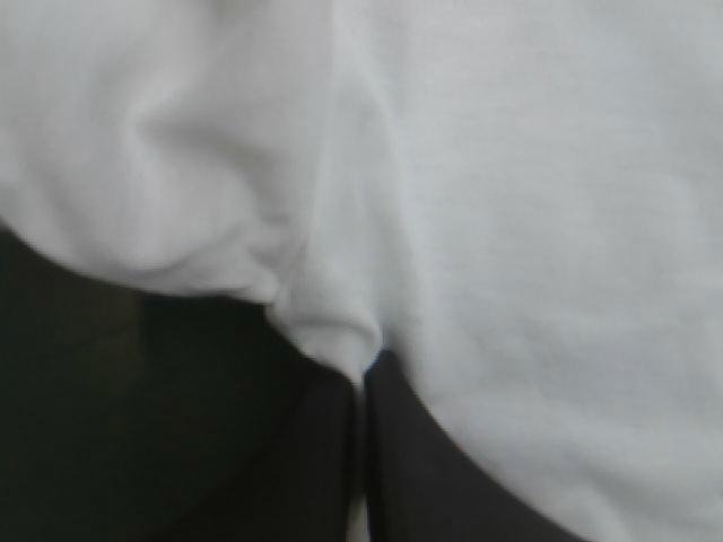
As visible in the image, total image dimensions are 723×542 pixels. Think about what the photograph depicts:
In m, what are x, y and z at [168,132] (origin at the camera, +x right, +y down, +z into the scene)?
(-0.036, -0.021, 0.107)

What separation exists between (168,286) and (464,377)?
0.065 m

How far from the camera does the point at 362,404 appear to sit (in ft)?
0.343

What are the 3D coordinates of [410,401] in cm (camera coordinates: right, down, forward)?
(0.9, 2.6, 9.3)

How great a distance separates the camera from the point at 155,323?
119 millimetres

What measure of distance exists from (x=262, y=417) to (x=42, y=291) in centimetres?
5.3

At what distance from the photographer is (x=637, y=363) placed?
12.3 cm

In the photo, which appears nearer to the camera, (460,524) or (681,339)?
(460,524)

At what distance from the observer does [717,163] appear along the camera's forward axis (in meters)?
0.119

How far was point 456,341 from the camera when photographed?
0.119 m

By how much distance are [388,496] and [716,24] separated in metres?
0.111

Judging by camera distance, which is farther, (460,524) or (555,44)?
(555,44)

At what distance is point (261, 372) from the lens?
12.2cm

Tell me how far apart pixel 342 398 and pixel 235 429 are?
4.2 cm

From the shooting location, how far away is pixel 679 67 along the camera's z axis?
0.379 ft

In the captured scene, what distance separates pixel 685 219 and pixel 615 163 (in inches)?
0.77

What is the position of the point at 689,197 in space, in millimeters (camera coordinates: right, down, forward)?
(70, -10, 120)

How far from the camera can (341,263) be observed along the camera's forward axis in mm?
113

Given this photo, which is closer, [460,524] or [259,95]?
[460,524]

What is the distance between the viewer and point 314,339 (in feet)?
0.376
